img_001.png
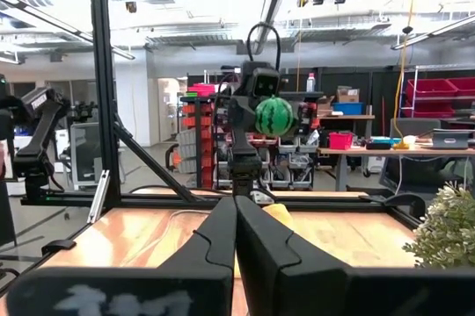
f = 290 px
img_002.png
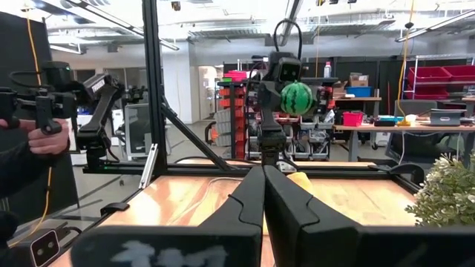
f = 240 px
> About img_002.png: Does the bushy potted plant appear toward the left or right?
Right
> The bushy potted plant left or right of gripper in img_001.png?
Right
